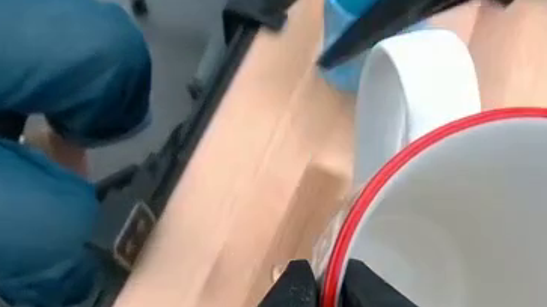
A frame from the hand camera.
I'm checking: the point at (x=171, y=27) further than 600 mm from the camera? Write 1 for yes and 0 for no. 1
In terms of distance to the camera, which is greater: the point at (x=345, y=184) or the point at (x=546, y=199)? The point at (x=345, y=184)
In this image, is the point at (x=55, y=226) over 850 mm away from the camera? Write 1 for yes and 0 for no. 0
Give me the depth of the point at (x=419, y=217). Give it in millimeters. Roughly 145 mm
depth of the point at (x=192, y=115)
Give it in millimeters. Roughly 447 mm
